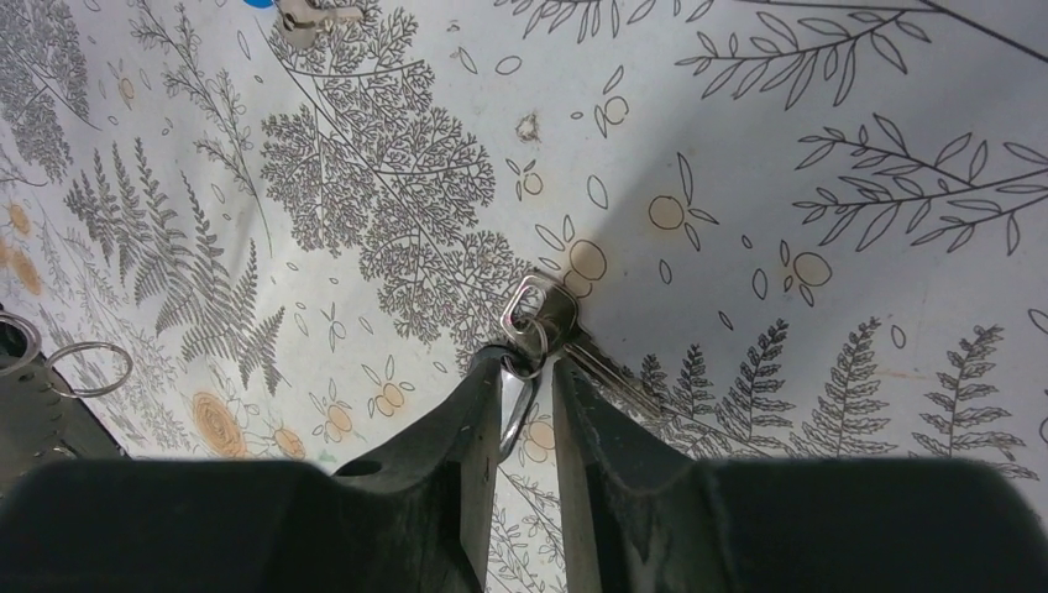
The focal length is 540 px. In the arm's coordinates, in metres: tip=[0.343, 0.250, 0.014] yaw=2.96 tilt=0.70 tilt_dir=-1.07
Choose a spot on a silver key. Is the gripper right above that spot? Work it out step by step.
Silver key: at (555, 326)
Going straight down, the gripper lands at: (539, 356)
Error right in the image: about 0.005 m
Error up in the image: about 0.011 m
Image right, in the arm's axes = (cos(yaw), sin(yaw)) = (cos(2.96), sin(2.96)) = (-0.984, 0.181)
Image up, in the arm's axes = (-sin(yaw), cos(yaw)) = (-0.181, -0.984)
Move = error right * image right + error up * image up = 0.005 * (-0.984, 0.181) + 0.011 * (-0.181, -0.984) = (-0.007, -0.010) m
Target = tip + move = (0.343, 0.250) + (-0.007, -0.010) = (0.336, 0.240) m
Length of the move = sqrt((-0.007)^2 + (-0.010)^2) = 0.012 m
Lined up (within 0.02 m)? 0.012 < 0.02, so yes
